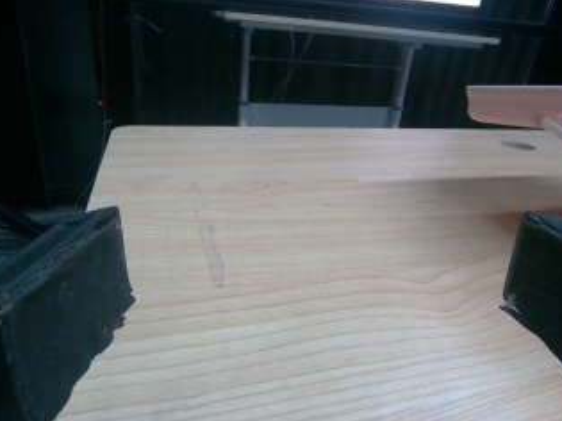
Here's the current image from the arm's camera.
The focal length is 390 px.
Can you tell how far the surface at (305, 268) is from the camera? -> Around 29.2cm
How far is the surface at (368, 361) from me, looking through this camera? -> Around 21.7cm
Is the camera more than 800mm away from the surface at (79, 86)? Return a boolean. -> True
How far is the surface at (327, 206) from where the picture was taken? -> Around 38.8cm
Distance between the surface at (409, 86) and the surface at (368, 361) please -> Around 140.4cm
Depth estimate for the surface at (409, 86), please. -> Around 143.8cm
